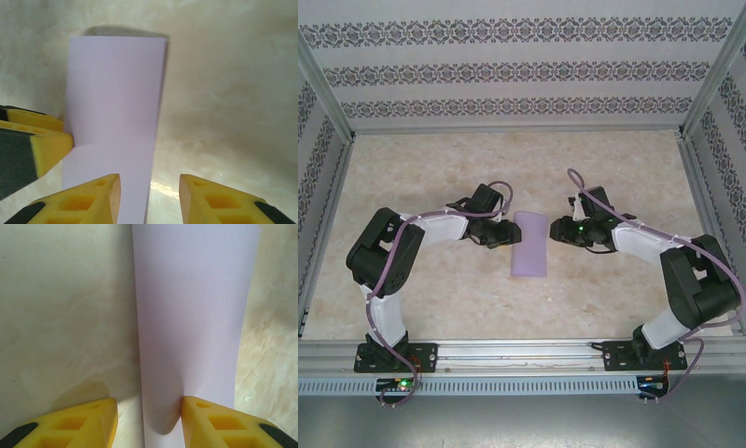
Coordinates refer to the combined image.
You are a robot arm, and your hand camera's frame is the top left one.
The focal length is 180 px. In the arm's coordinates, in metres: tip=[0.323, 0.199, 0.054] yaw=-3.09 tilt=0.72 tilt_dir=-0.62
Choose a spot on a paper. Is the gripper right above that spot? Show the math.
Paper: at (114, 107)
Going straight down, the gripper lands at: (184, 162)
Error right in the image ≈ -0.067 m
Error up in the image ≈ 0.040 m
Image right, in the arm's axes = (cos(yaw), sin(yaw)) = (cos(-3.09), sin(-3.09)) = (-0.999, -0.052)
Image up, in the arm's axes = (-sin(yaw), cos(yaw)) = (0.052, -0.999)
Move = error right * image right + error up * image up = -0.067 * (-0.999, -0.052) + 0.040 * (0.052, -0.999) = (0.069, -0.036) m
Goal = tip + move = (0.323, 0.199) + (0.069, -0.036) = (0.392, 0.163) m
Distance to move = sqrt(0.069^2 + (-0.036)^2) = 0.078 m
Lined up (within 0.02 m)? 0.078 >= 0.02, so no
